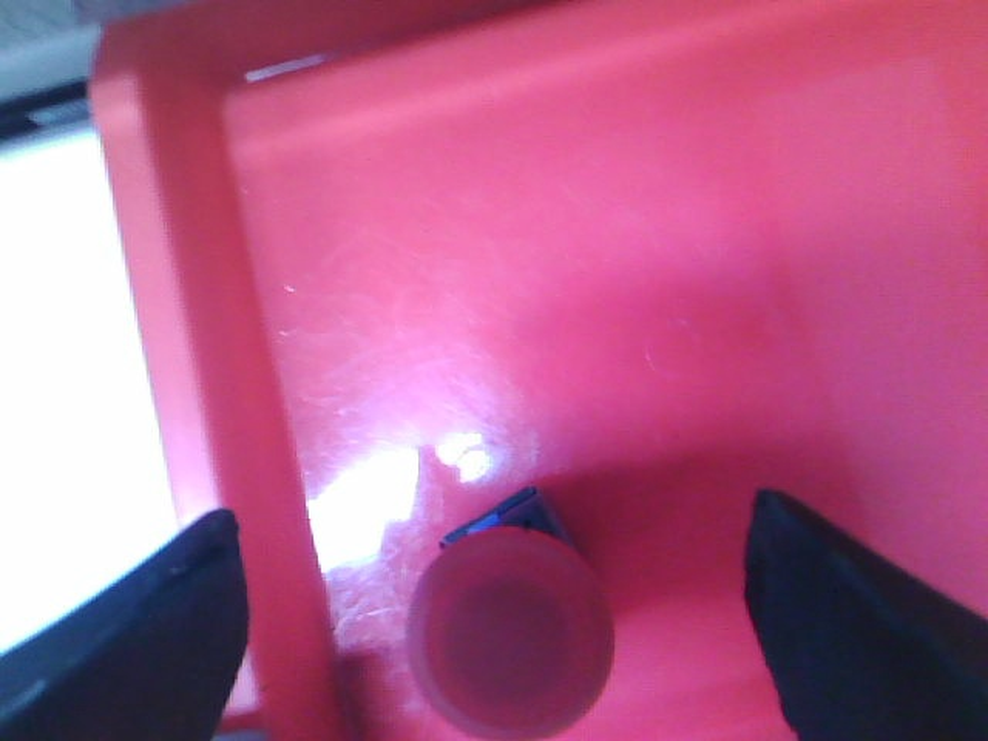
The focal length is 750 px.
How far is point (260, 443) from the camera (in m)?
0.215
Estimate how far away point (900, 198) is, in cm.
20.9
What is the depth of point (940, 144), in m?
0.208
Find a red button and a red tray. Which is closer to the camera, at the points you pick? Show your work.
Red button: at (511, 635), depth ≈ 13.5 cm
Red tray: at (618, 280), depth ≈ 21.4 cm
Comparison: 13.5 < 21.4
Closer: red button
